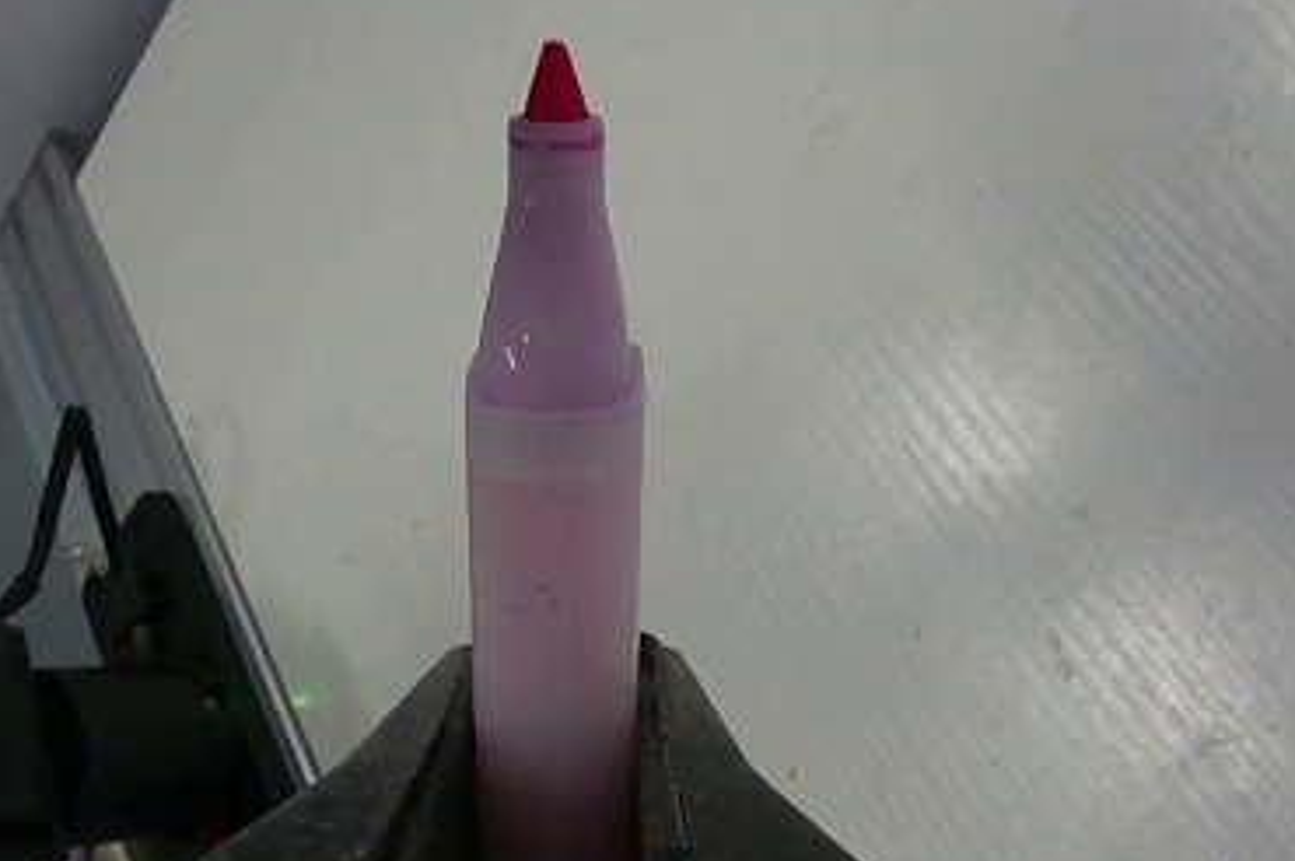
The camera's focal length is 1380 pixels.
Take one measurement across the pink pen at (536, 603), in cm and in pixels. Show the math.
Physical size ≈ 1.3 cm
Opposite edges: (474, 603), (635, 603)
Apparent size = 635 - 474 = 161 px
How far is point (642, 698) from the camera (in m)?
0.12
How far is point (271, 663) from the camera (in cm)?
50.0
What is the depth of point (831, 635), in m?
0.34
